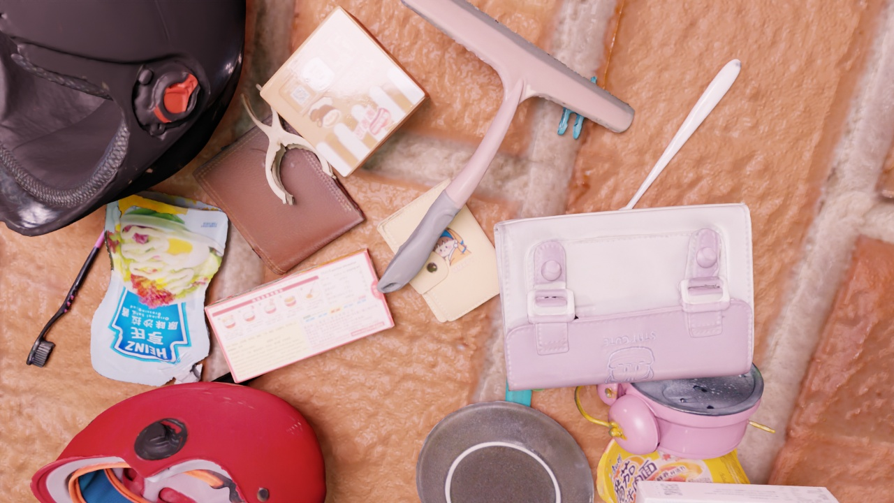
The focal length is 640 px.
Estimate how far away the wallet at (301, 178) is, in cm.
57.6
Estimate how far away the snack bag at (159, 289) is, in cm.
60.1
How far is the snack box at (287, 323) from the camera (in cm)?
59.3
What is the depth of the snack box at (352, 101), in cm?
52.9
